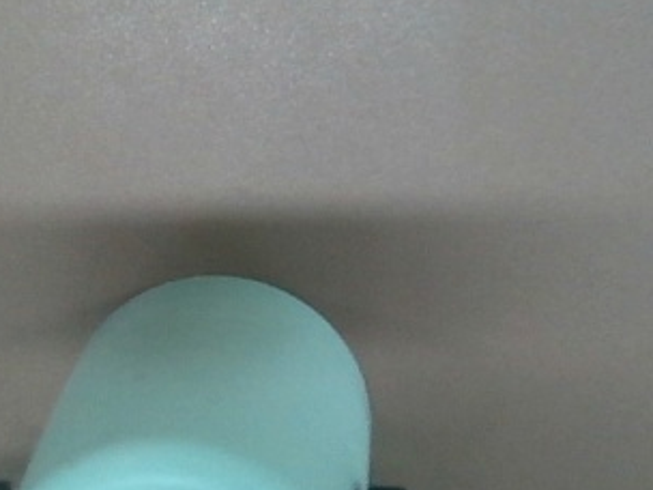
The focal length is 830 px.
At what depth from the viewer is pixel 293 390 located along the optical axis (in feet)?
0.50

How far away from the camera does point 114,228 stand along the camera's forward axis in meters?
0.19

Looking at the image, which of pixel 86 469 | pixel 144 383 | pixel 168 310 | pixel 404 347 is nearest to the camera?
pixel 86 469

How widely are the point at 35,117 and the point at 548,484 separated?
14.9 cm

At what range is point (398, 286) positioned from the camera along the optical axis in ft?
0.64

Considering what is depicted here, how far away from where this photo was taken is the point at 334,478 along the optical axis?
0.14 metres

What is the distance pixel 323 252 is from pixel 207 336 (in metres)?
0.04

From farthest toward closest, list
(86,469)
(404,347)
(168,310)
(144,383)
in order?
(404,347) > (168,310) > (144,383) > (86,469)

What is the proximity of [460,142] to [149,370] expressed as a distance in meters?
0.09

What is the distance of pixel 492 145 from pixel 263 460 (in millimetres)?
98

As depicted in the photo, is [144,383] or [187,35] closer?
[144,383]

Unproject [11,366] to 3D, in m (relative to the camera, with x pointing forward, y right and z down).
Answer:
(0.195, -0.076, 0.029)

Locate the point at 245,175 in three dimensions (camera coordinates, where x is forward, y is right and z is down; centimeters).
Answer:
(19.1, -1.9, -1.6)

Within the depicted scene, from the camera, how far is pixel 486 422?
202 millimetres

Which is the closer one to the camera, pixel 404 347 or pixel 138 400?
pixel 138 400

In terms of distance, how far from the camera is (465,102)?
191 mm

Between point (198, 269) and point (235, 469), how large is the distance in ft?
0.25

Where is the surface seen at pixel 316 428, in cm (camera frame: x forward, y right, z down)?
(14.7, -0.2, 3.2)

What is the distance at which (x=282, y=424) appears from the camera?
0.459 ft

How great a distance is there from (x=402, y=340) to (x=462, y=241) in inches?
1.06

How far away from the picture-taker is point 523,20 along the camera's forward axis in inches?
7.42

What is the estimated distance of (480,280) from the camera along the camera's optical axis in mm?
197

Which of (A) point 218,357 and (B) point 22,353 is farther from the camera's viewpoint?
(B) point 22,353
